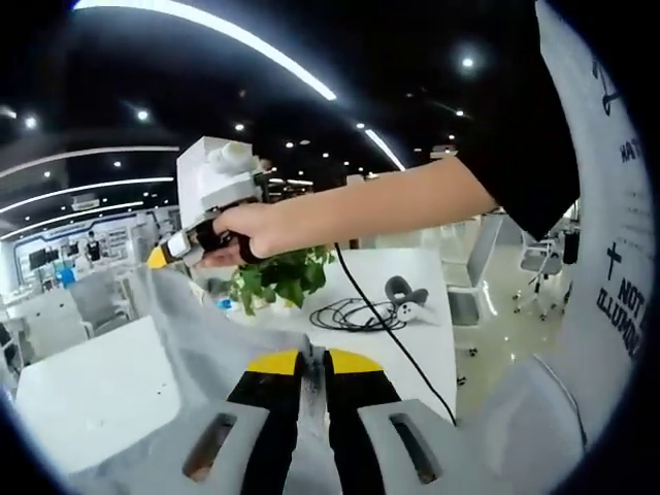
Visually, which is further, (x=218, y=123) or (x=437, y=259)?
(x=218, y=123)

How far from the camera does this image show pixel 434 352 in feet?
1.479

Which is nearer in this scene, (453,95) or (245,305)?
(245,305)

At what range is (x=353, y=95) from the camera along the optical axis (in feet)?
9.184

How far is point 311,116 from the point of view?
10.775ft

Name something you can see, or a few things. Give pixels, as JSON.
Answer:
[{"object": "towel", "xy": [196, 340]}]

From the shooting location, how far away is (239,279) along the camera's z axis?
2.463ft

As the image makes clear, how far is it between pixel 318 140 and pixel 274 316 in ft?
14.032

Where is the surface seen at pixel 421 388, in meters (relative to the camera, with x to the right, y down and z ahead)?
(0.198, 0.277, 0.347)

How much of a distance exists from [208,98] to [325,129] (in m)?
2.317

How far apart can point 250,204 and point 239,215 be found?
1.6 centimetres

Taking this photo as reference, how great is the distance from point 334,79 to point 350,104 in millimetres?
728

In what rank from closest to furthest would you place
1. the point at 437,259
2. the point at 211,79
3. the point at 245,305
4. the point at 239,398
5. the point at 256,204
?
1. the point at 239,398
2. the point at 256,204
3. the point at 245,305
4. the point at 437,259
5. the point at 211,79

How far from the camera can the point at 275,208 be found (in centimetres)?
21.0

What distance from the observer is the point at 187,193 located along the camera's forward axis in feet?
10.265

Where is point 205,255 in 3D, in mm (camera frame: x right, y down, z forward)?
(-142, 5, 238)

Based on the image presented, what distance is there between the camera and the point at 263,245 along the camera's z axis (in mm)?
218

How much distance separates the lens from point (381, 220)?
0.192 m
